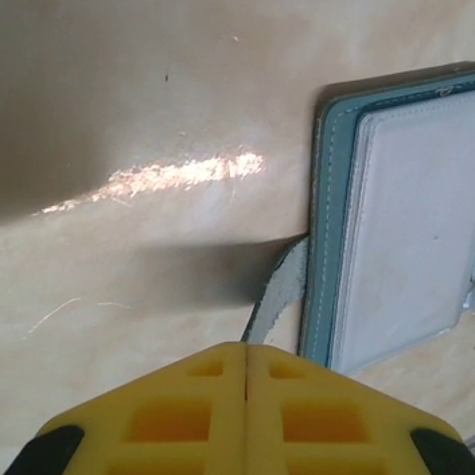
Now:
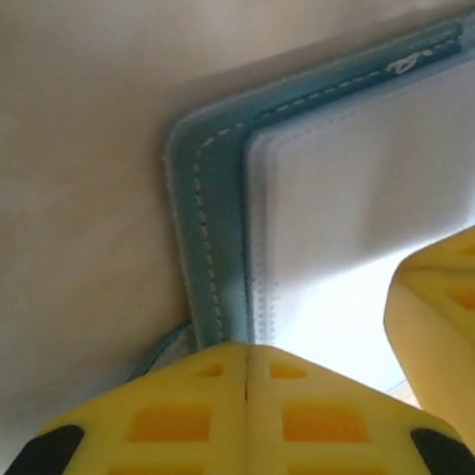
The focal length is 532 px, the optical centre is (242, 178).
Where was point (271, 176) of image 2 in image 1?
[370, 140]
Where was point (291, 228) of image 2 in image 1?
[376, 177]
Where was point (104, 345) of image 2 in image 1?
[263, 234]
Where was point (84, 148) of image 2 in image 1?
[284, 108]
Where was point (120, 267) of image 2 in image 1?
[282, 183]
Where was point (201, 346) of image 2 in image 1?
[314, 249]
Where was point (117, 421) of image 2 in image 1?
on the gripper
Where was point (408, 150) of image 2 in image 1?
[445, 144]
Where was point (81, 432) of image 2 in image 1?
on the gripper
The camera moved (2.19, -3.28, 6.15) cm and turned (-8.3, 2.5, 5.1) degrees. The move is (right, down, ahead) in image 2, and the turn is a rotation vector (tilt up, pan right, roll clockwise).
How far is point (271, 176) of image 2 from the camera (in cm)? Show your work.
Match in image 1: (370, 140)
Lens distortion: small
With the camera's turn undone = (370, 140) rotated by (8.3, -2.5, -5.1) degrees = (341, 52)
Shift in y = 52 - 176 = -124 px
Pixels from centre = 52 - 178 = -126 px
Depth = (focal length × move down - pixels from centre × move ahead) / shift = (532 × (-3.28) - (-126) × 6.15) / (-124) = (-1744.96 - (-774.9)) / (-124) = -970.06 / (-124) = 7.8 cm
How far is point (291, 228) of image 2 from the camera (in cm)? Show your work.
Match in image 1: (376, 177)
Lens distortion: small
With the camera's turn undone = (376, 177) rotated by (8.3, -2.5, -5.1) degrees = (349, 89)
Shift in y = 89 - 228 = -139 px
Pixels from centre = 89 - 178 = -89 px
Depth = (focal length × move down - pixels from centre × move ahead) / shift = (532 × (-3.28) - (-89) × 6.15) / (-139) = (-1744.96 - (-547.35)) / (-139) = -1197.61 / (-139) = 8.6 cm
